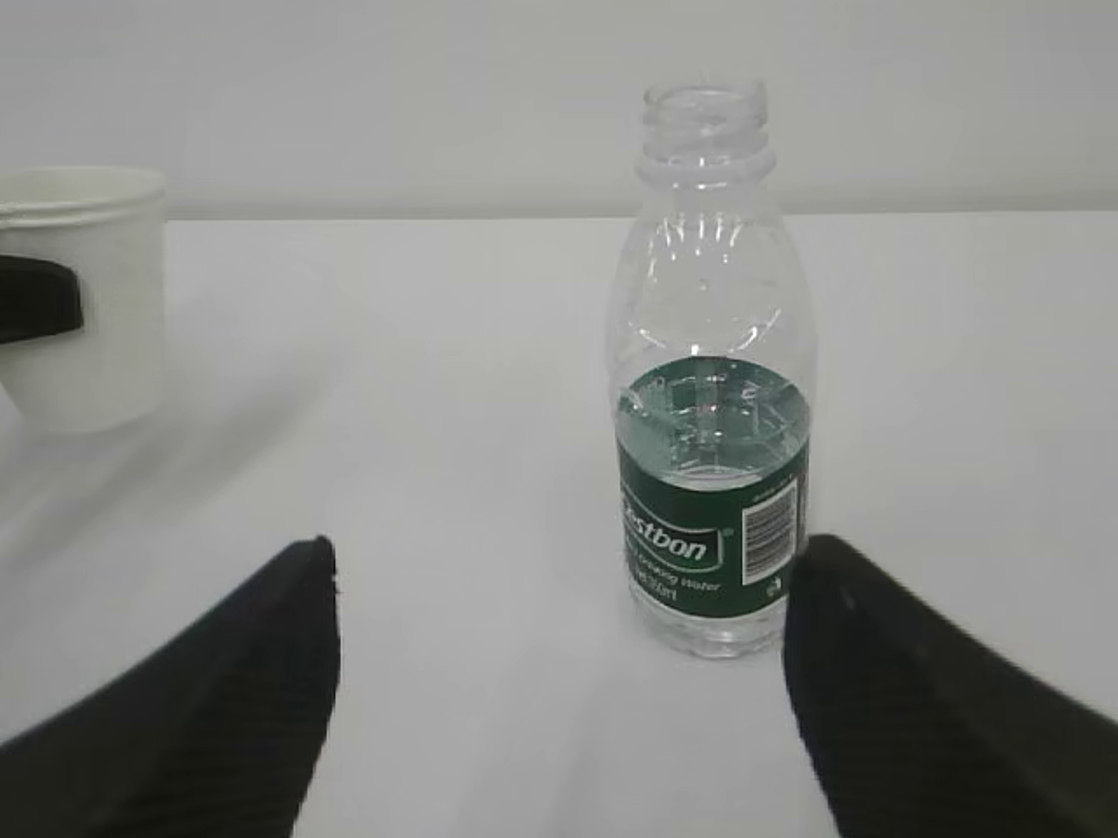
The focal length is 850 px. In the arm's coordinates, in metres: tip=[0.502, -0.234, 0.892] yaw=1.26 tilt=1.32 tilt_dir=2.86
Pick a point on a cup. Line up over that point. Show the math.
Cup: at (79, 374)
Going straight down, the gripper lands: below the image
Gap right in the image: about -0.171 m
Gap up in the image: about 0.162 m
Image right, in the arm's axes = (cos(yaw), sin(yaw)) = (cos(1.26), sin(1.26)) = (0.306, 0.952)
Image up, in the arm's axes = (-sin(yaw), cos(yaw)) = (-0.952, 0.306)
Move = gap right * image right + gap up * image up = -0.171 * (0.306, 0.952) + 0.162 * (-0.952, 0.306) = (-0.207, -0.113) m
Goal = tip + move = (0.502, -0.234) + (-0.207, -0.113) = (0.295, -0.347) m
Distance to move = sqrt((-0.207)^2 + (-0.113)^2) = 0.236 m
Lined up before the move (within 0.02 m)? 0.236 >= 0.02, so no
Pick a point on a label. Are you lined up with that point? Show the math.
Label: at (711, 554)
Going straight down, the gripper lands: below the image
Gap right in the image: about 0.038 m
Gap up in the image: about 0.085 m
Image right, in the arm's axes = (cos(yaw), sin(yaw)) = (cos(1.26), sin(1.26)) = (0.306, 0.952)
Image up, in the arm's axes = (-sin(yaw), cos(yaw)) = (-0.952, 0.306)
Move = gap right * image right + gap up * image up = 0.038 * (0.306, 0.952) + 0.085 * (-0.952, 0.306) = (-0.069, 0.062) m
Goal = tip + move = (0.502, -0.234) + (-0.069, 0.062) = (0.433, -0.172) m
Distance to move = sqrt((-0.069)^2 + 0.062^2) = 0.093 m
Lined up (within 0.02 m)? 0.093 >= 0.02, so no
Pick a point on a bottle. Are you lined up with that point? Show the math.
Bottle: at (711, 323)
Going straight down, the gripper lands: below the image
Gap right in the image: about 0.039 m
Gap up in the image: about 0.105 m
Image right, in the arm's axes = (cos(yaw), sin(yaw)) = (cos(1.26), sin(1.26)) = (0.306, 0.952)
Image up, in the arm's axes = (-sin(yaw), cos(yaw)) = (-0.952, 0.306)
Move = gap right * image right + gap up * image up = 0.039 * (0.306, 0.952) + 0.105 * (-0.952, 0.306) = (-0.088, 0.069) m
Goal = tip + move = (0.502, -0.234) + (-0.088, 0.069) = (0.414, -0.165) m
Distance to move = sqrt((-0.088)^2 + 0.069^2) = 0.112 m
Lined up (within 0.02 m)? 0.112 >= 0.02, so no
